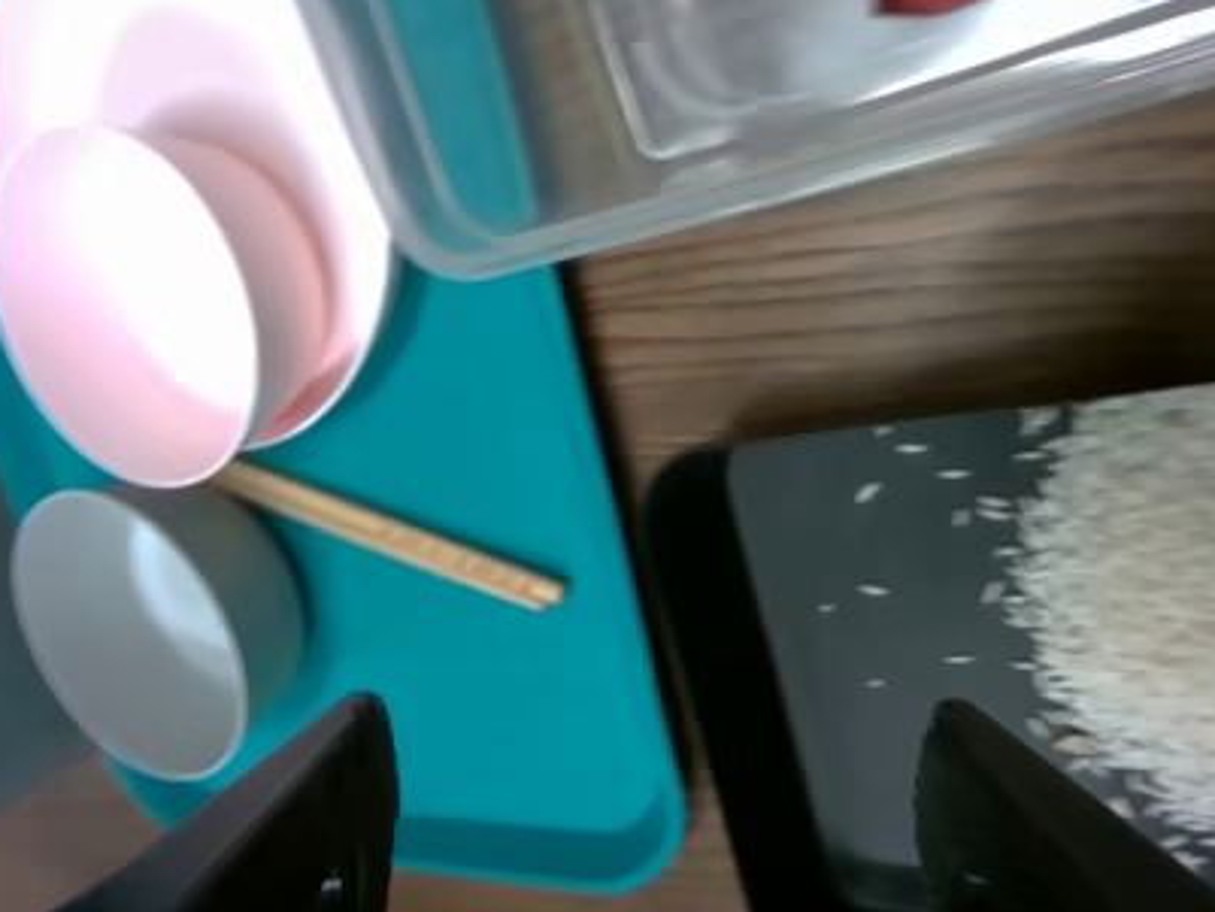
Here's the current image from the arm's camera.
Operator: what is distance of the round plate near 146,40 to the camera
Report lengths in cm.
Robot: About 33.3 cm.
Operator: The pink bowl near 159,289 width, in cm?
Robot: About 11.9 cm.
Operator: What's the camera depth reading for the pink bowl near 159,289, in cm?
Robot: About 36.3 cm.
